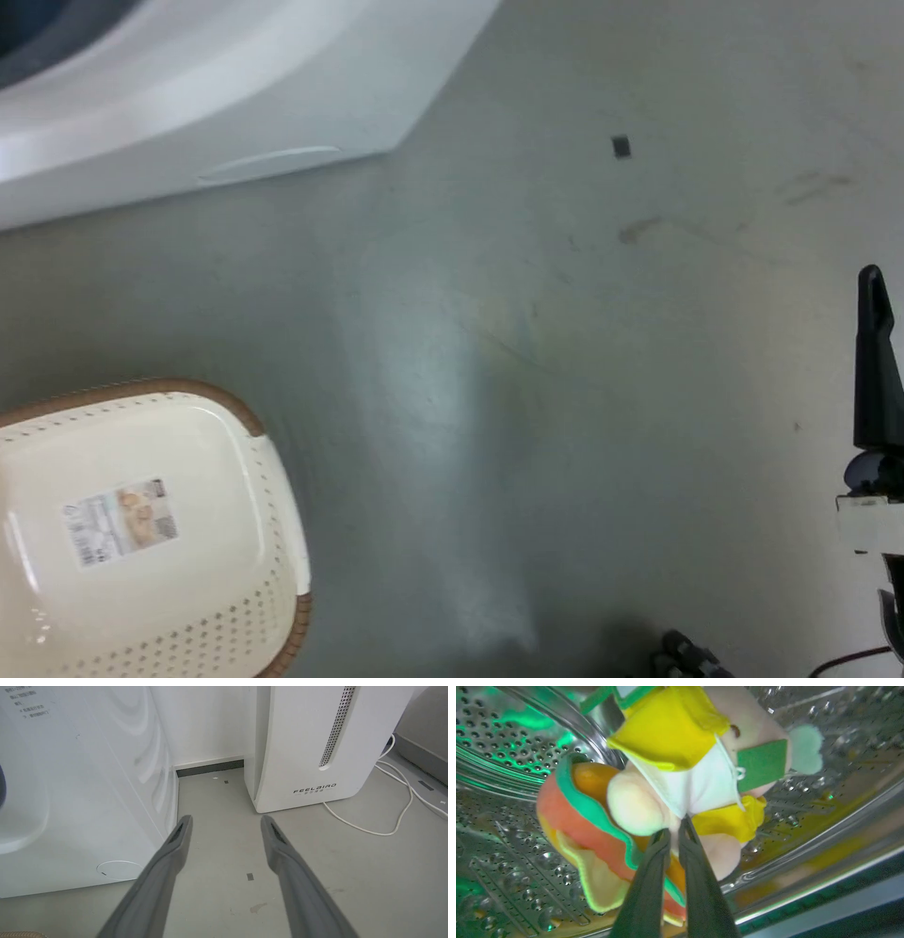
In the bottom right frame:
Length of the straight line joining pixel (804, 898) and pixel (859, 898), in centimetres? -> My estimate is 3.0 centimetres.
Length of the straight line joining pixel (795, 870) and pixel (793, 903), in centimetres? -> My estimate is 2.3 centimetres.
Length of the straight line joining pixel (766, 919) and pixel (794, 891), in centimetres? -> My estimate is 2.9 centimetres.
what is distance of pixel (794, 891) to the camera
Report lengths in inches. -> Its depth is about 4.6 inches.
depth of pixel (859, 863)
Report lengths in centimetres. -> 9.6 centimetres.
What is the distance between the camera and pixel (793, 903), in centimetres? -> Around 11.5 centimetres.
